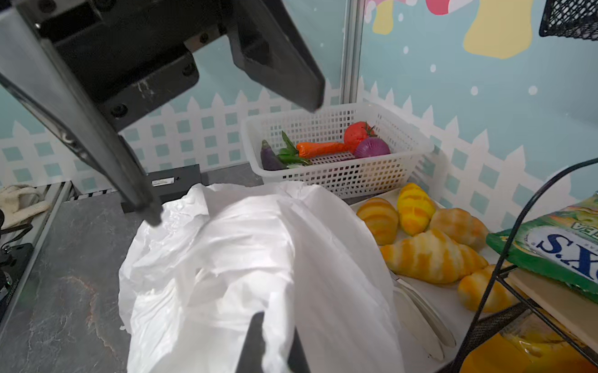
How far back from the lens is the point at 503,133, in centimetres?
About 50.1 centimetres.
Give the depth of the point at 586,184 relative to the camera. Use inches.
16.6 inches from the camera.
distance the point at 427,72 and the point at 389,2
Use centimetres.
The distance is about 18.3 centimetres.
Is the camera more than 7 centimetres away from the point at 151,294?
Yes
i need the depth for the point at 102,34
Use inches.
The point at 102,34 sits about 4.7 inches away.
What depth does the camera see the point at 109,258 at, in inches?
Close to 19.5 inches.
